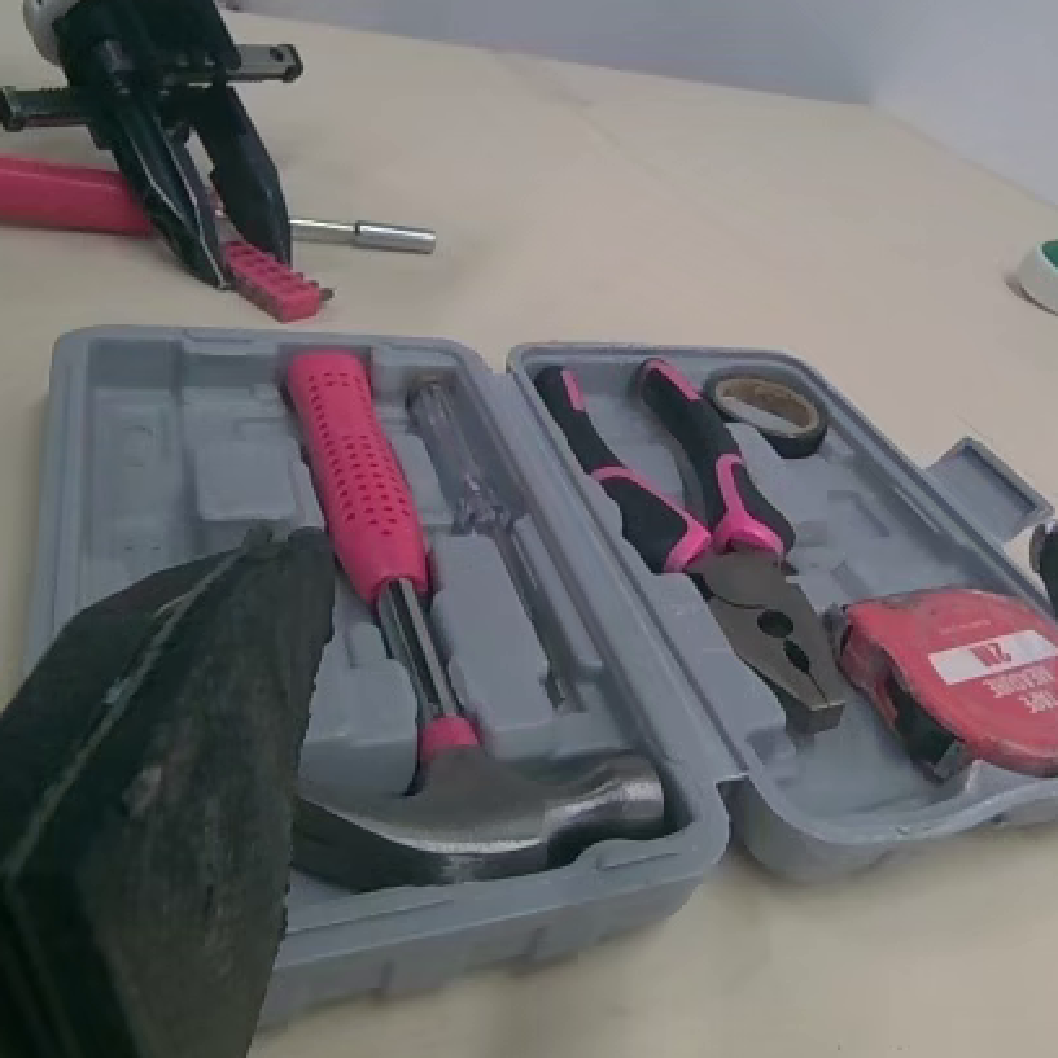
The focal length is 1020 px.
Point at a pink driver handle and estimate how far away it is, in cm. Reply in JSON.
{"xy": [364, 488], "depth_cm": 24.9}
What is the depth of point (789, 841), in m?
0.195
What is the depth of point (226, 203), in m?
0.383
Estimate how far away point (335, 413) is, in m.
0.273
